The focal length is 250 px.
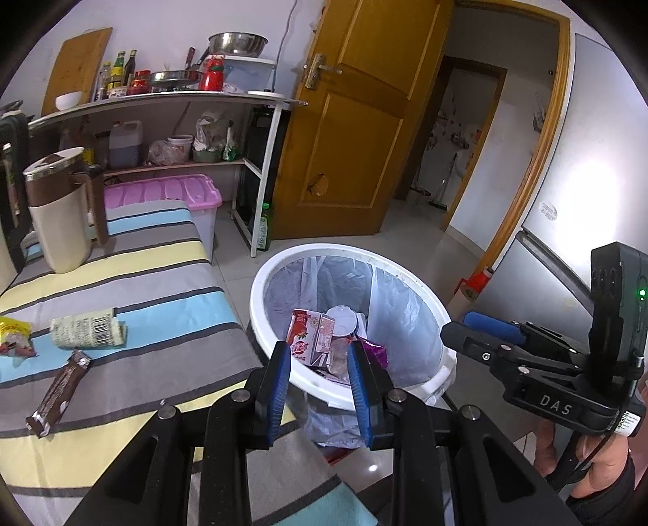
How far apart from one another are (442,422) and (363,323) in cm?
33.2

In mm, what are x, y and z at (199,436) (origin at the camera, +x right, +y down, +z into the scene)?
(-39, 50, 63)

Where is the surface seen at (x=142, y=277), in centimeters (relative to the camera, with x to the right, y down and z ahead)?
(-19.3, -0.6, 21.9)

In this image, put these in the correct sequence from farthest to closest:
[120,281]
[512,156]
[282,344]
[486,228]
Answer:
[486,228] → [512,156] → [120,281] → [282,344]

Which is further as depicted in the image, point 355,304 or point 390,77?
point 390,77

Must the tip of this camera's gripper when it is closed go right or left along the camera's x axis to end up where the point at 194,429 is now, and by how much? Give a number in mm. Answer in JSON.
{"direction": "left", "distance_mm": 41}

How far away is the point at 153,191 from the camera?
2.556 ft

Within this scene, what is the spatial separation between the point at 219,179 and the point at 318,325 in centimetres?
120.3

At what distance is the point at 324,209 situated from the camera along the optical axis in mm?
1339

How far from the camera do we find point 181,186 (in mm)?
850

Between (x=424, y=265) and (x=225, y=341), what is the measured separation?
162.6 cm

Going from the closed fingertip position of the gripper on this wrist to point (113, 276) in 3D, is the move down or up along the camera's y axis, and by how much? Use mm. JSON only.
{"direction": "up", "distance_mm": 42}

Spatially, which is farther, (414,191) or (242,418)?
(414,191)

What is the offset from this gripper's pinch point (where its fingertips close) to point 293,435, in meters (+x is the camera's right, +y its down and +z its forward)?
(-0.020, 0.073, 0.021)

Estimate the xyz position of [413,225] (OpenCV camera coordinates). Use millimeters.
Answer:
(872, -547, 2206)

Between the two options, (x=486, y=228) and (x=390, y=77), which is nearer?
(x=390, y=77)

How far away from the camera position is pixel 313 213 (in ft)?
4.320

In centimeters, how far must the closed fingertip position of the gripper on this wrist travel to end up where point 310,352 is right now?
19.0

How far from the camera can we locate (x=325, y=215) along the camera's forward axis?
1.373 metres

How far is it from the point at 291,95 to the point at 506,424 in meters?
1.844

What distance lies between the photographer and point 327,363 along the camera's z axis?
1.094 ft

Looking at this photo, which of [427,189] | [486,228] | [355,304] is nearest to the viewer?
[355,304]

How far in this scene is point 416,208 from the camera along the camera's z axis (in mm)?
2757

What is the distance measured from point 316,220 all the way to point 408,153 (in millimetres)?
740

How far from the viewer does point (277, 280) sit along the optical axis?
30.2 cm

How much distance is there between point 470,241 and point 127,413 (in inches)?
105.30

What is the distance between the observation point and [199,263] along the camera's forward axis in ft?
0.865
